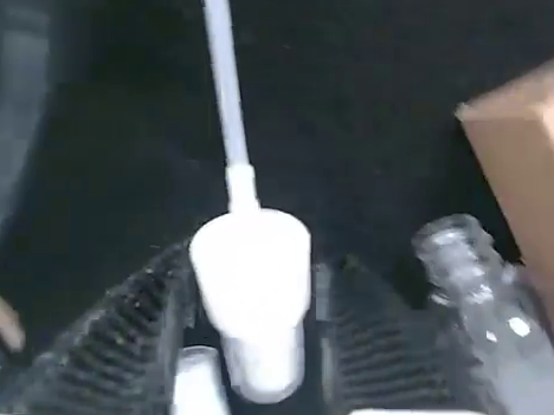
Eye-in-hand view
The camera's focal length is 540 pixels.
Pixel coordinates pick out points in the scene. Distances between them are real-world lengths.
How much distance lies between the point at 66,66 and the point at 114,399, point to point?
~120mm
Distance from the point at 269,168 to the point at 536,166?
~78mm
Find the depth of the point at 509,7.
~176mm
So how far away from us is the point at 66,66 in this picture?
~170mm
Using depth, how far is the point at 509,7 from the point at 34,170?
~163mm
